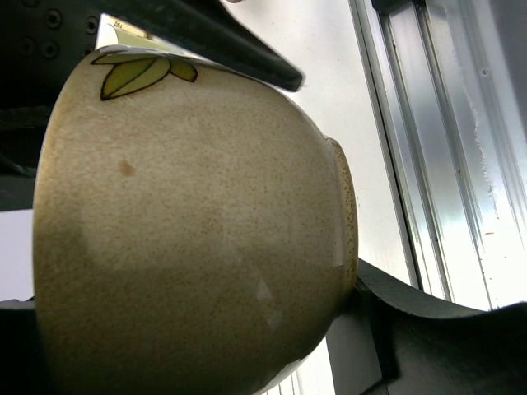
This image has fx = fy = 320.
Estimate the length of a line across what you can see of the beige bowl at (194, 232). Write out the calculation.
Physical size ≈ 6.9 cm
Opposite edges: (35, 220), (356, 222)
Size in the image = √((356 − 35)² + (222 − 220)²) = 321 px
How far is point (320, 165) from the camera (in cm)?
7.7
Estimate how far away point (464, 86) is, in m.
0.254
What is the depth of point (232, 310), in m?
0.062
